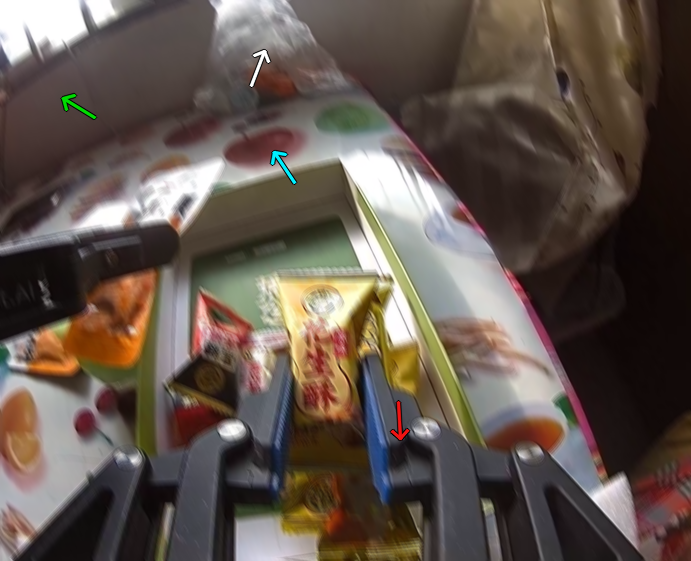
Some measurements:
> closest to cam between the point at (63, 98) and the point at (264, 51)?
Closer: the point at (264, 51)
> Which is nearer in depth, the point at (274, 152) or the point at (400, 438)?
It looks like the point at (400, 438) is nearer.
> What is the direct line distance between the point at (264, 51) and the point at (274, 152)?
Close to 162 millimeters.
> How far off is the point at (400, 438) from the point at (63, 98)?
The distance is about 750 millimeters.
